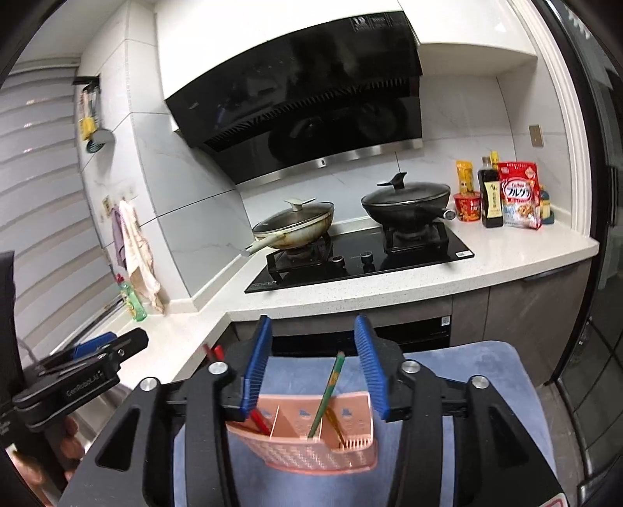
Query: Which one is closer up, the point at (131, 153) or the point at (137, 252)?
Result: Between the point at (131, 153) and the point at (137, 252), the one closer to the camera is the point at (131, 153).
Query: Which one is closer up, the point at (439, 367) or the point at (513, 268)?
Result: Between the point at (439, 367) and the point at (513, 268), the one closer to the camera is the point at (439, 367).
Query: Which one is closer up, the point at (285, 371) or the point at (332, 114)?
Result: Between the point at (285, 371) and the point at (332, 114), the one closer to the camera is the point at (285, 371).
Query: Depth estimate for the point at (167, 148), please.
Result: In this image, the depth of the point at (167, 148) is roughly 706 mm.
